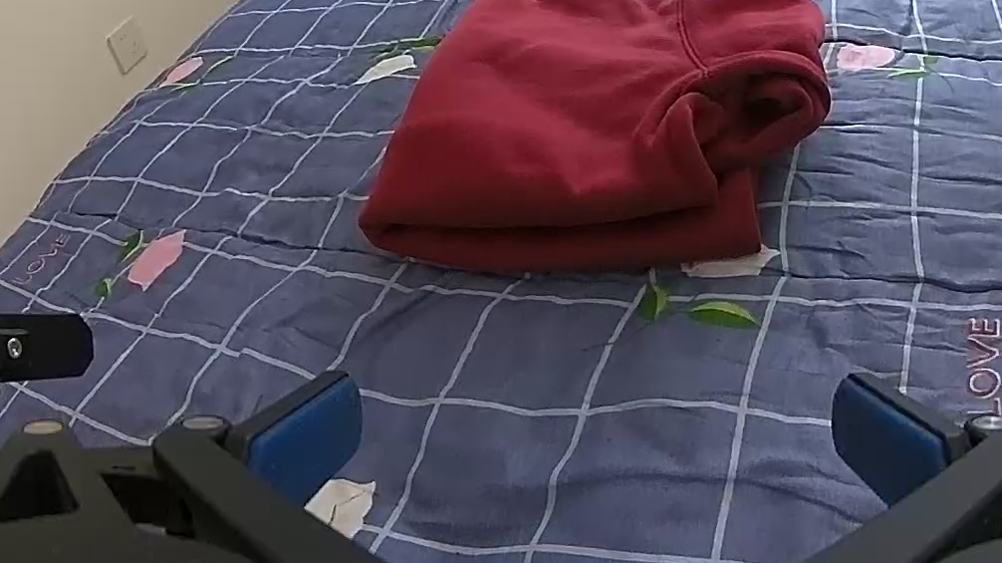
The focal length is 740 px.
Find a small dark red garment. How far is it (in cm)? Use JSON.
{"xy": [576, 127], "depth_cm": 39.3}
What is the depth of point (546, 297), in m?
0.362
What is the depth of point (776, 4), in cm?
44.6
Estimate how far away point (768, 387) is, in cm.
29.7
